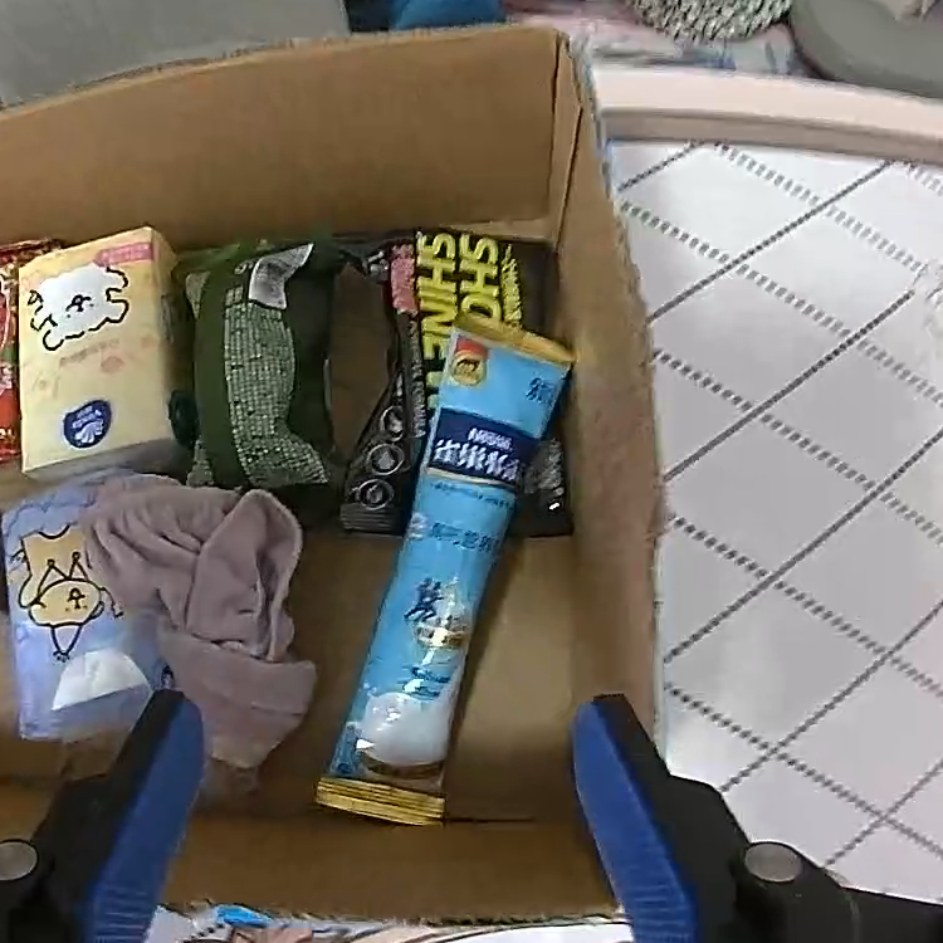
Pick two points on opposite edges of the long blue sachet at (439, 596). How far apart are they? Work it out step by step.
Physical span: about 17.5 cm
Opposite edges: (374, 820), (518, 331)
Span in pixels = sqrt((518 - 374)^2 + (820 - 331)^2) = 510 px
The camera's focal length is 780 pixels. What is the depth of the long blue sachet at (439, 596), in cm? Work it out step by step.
Distance = focal length * physical span / span in pixels = 780 * 17.5 / 510 = 26.8 cm
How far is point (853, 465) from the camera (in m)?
0.28
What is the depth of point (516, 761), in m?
0.27
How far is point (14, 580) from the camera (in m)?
0.28
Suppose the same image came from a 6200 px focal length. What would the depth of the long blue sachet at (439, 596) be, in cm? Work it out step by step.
Distance = focal length * physical span / span in pixels = 6200 * 17.5 / 510 = 212.7 cm
